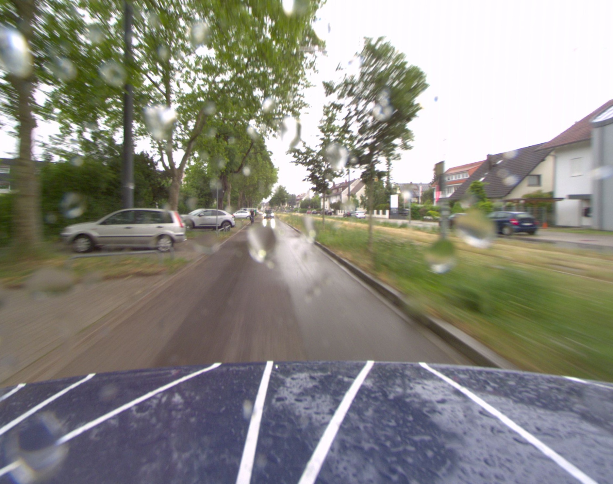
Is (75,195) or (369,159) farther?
(75,195)

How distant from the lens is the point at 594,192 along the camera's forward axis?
24.2 meters

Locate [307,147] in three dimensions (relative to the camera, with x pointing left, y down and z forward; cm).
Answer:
(4, -511, 1574)

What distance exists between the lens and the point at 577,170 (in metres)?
26.7

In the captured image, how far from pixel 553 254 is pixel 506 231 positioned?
1018cm

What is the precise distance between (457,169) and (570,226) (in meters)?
56.8

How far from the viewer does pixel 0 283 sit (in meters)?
5.34

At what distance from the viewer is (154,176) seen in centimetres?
2369

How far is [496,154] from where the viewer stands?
42336mm

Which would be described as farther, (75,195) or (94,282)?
(75,195)

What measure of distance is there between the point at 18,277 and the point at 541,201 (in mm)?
34898

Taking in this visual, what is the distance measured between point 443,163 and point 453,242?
8.64 metres

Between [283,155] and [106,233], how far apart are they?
9.97 metres

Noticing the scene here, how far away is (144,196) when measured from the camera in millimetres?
20530

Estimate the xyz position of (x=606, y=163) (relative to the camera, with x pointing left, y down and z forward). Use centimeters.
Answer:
(-2050, -561, 2304)

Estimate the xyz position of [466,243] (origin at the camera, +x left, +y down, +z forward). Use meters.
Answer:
(-7.24, -0.04, 14.98)

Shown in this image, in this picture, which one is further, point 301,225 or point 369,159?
point 301,225

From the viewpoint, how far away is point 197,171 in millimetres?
37926

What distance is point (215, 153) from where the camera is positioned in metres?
21.9

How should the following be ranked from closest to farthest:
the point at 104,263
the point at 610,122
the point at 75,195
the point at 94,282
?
1. the point at 94,282
2. the point at 104,263
3. the point at 75,195
4. the point at 610,122

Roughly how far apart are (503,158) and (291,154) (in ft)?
117

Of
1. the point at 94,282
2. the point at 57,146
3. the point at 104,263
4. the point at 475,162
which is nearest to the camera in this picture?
the point at 94,282

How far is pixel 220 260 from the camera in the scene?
983 centimetres
